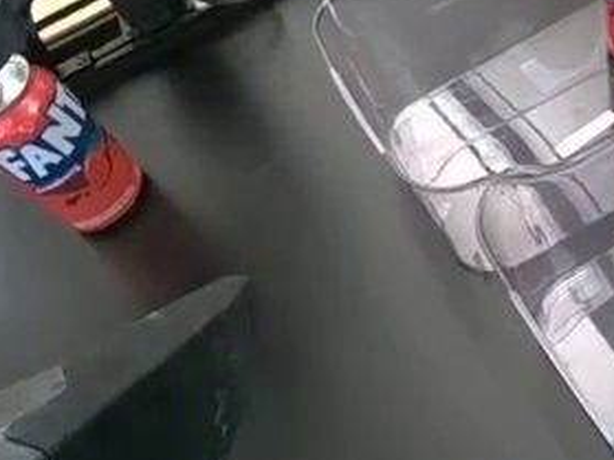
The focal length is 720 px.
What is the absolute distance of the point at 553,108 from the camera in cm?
44.7

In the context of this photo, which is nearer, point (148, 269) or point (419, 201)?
point (419, 201)

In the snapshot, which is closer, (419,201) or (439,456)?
(439,456)

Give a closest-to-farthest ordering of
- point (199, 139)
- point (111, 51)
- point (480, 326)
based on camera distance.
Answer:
point (480, 326), point (199, 139), point (111, 51)

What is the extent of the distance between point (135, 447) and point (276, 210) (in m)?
0.42

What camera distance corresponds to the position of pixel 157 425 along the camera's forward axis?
3.16 inches

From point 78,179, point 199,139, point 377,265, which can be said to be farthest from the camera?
point 199,139

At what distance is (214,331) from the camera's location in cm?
9.3

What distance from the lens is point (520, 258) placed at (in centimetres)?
40.3

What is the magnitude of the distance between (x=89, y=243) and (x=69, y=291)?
38 millimetres

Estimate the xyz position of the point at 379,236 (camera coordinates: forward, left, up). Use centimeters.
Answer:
(45.3, -4.7, -0.4)

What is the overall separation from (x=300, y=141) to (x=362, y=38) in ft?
0.34

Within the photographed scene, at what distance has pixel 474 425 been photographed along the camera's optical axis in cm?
36.9

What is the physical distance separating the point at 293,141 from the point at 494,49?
15.9 centimetres

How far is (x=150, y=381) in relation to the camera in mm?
79

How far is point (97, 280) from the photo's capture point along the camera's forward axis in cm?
52.0

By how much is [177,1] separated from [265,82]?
4.63 inches

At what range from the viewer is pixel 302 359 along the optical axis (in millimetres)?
428

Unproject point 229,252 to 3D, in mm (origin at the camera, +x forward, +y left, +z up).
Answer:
(491, 49, -14)

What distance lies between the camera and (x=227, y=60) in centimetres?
59.7

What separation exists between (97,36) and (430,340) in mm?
425

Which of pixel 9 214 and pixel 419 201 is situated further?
pixel 9 214

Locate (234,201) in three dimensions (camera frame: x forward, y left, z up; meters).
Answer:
(0.513, 0.048, 0.020)
